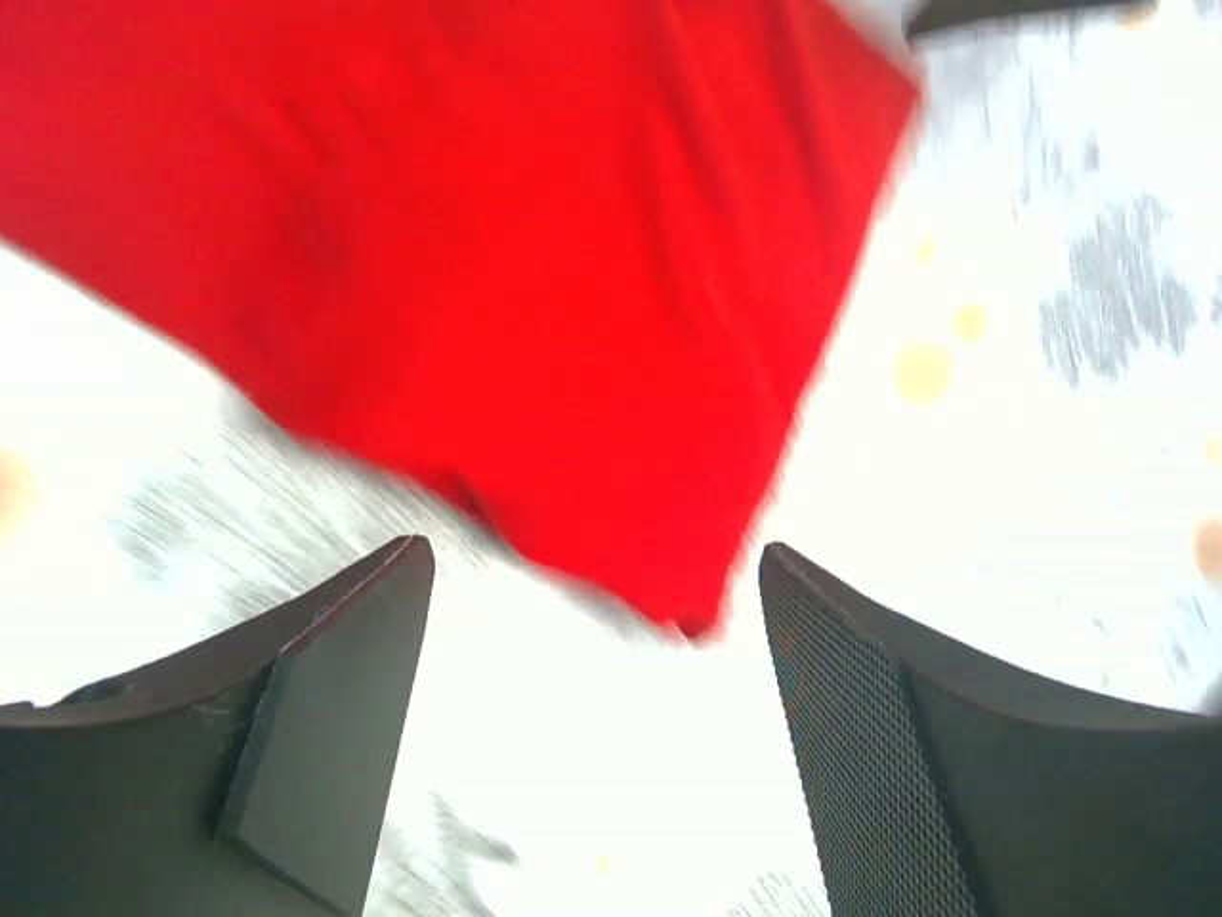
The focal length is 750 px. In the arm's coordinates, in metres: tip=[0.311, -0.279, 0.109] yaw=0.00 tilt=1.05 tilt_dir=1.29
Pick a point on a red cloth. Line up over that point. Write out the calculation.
Red cloth: pixel (524, 253)
Where the gripper would land: (459, 550)
Offset right in the picture ≈ 0.017 m
Offset up in the picture ≈ 0.097 m
Picture right, in the arm's axes = (cos(yaw), sin(yaw)) = (cos(0.00), sin(0.00)) = (1.000, 0.000)
Picture up, in the arm's axes = (-sin(yaw), cos(yaw)) = (0.000, 1.000)
Move = offset right × picture right + offset up × picture up = 0.017 × (1.000, 0.000) + 0.097 × (0.000, 1.000) = (0.017, 0.097) m
New position = tip + move = (0.311, -0.279) + (0.017, 0.097) = (0.328, -0.182) m
Length of the move = √(0.017² + 0.097²) = 0.098 m
Already lined up (within 0.02 m)? 0.098 ≥ 0.02, so no
